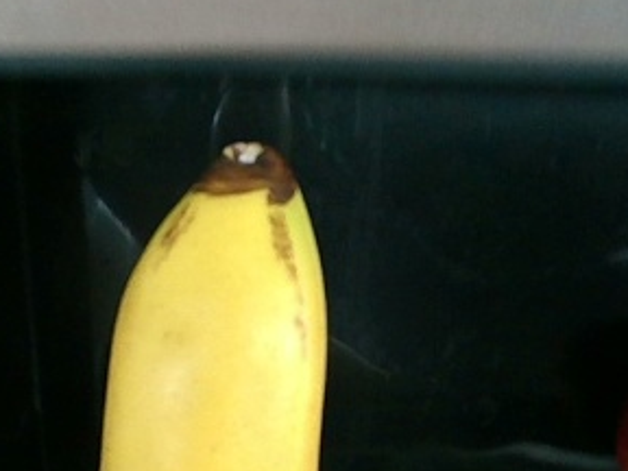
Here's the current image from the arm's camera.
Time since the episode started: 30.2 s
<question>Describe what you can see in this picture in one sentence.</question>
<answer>The end of a yellow banana with a dark brown tip is seen close up against a dark, shiny background, with a pale strip along the top.</answer>
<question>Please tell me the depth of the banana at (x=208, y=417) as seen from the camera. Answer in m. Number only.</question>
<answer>0.12</answer>
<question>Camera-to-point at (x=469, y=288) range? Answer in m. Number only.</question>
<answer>0.27</answer>
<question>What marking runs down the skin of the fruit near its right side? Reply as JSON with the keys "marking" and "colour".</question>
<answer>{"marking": "streak of blemishes", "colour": "brown"}</answer>
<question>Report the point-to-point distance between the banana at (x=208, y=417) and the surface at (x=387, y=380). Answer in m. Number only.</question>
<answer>0.16</answer>
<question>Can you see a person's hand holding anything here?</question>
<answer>No, there is no hand in view.</answer>
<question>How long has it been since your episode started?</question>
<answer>30.2 seconds</answer>
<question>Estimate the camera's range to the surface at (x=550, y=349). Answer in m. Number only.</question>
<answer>0.28</answer>
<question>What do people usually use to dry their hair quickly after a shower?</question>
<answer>A hair dryer</answer>
